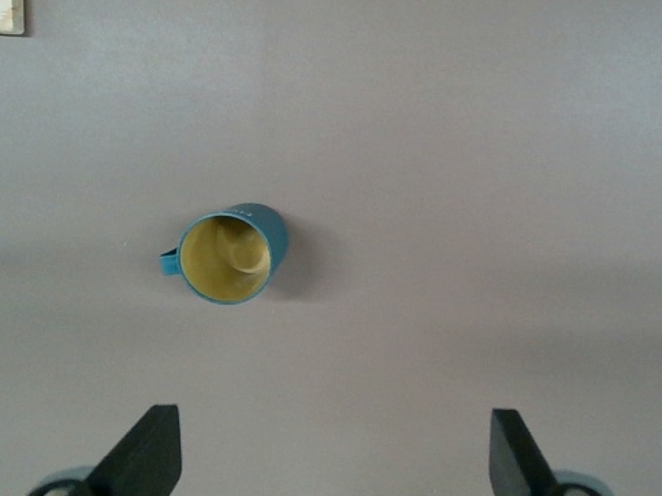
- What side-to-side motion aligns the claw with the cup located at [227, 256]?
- 136 millimeters left
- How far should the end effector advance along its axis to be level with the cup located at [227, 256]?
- about 377 millimeters
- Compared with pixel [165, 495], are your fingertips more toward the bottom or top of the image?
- top
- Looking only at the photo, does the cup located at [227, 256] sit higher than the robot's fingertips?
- yes
